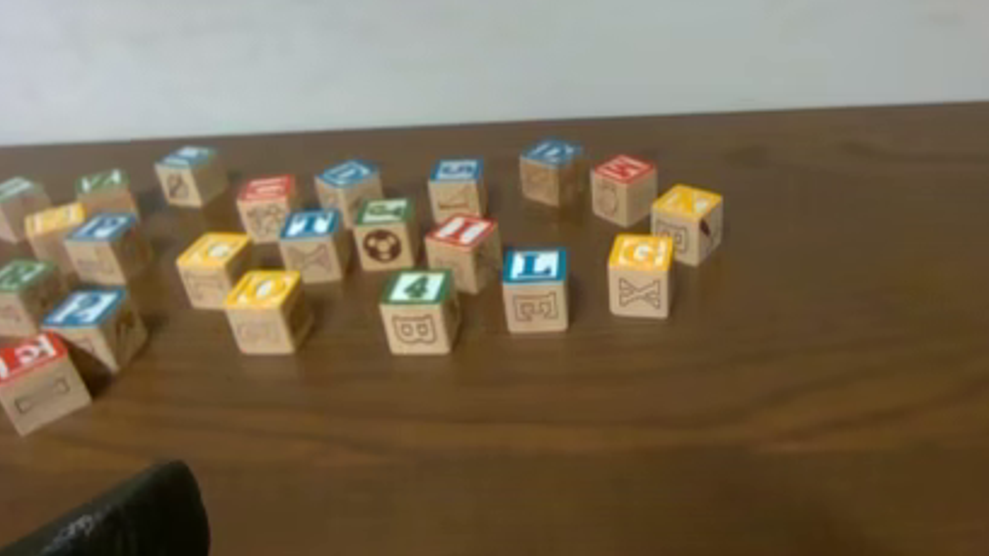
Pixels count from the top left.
So that the arms' paths don't cross, which object should the left-hand arm in the image handle, the yellow block located at x=639, y=252 or the cube located at x=419, y=310?

The cube.

If you sort the yellow block located at x=639, y=252 and the cube located at x=419, y=310 by x ascending, which is at index 0, the yellow block located at x=639, y=252 or the cube located at x=419, y=310?

The cube.

